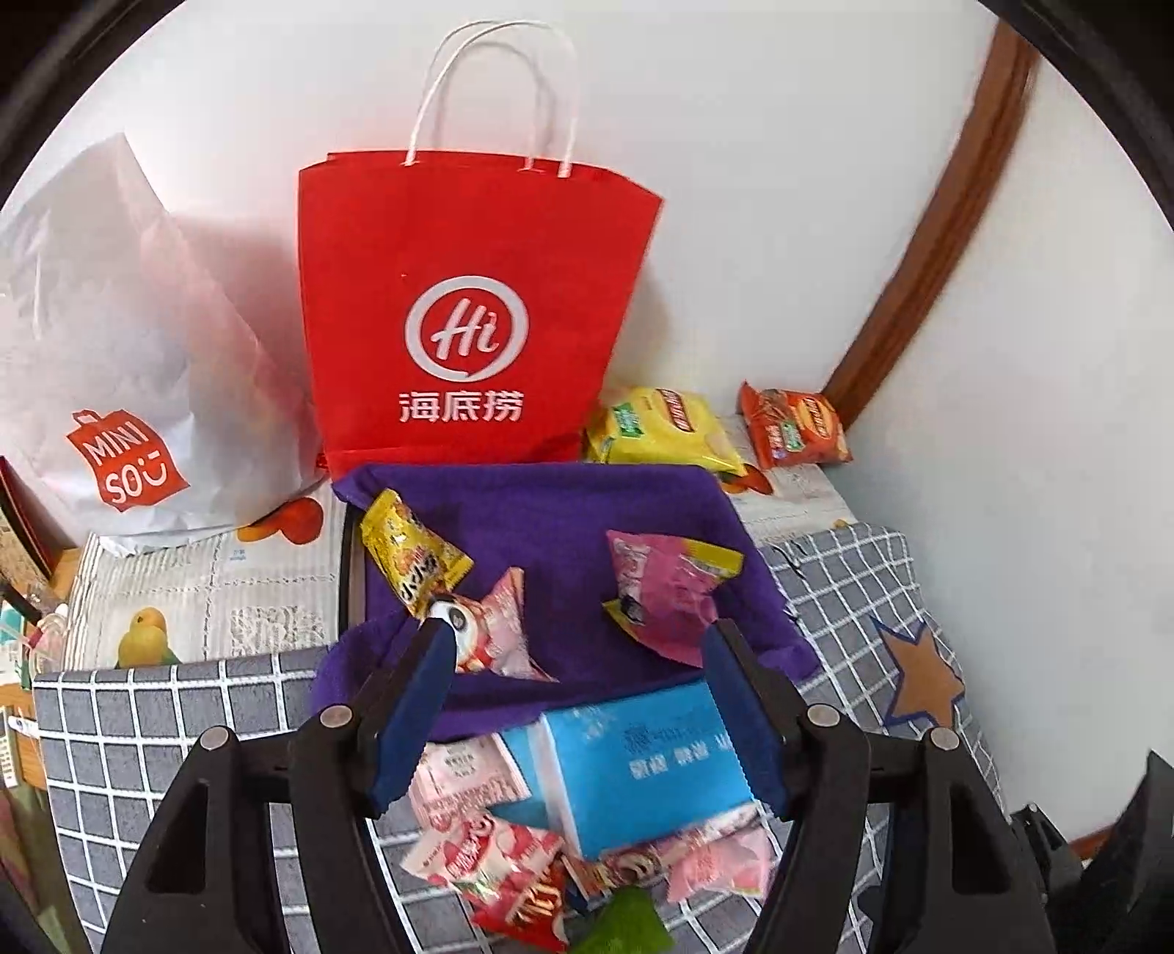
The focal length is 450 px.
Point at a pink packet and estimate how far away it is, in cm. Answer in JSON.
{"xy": [668, 587], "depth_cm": 30.1}
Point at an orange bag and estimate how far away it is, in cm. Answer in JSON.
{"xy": [795, 426], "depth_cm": 54.6}
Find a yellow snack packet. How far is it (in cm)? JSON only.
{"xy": [409, 549], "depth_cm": 28.8}
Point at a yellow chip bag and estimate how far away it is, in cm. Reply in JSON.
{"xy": [662, 430], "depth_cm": 45.5}
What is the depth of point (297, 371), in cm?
34.6
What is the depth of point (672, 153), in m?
0.30
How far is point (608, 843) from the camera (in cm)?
19.0
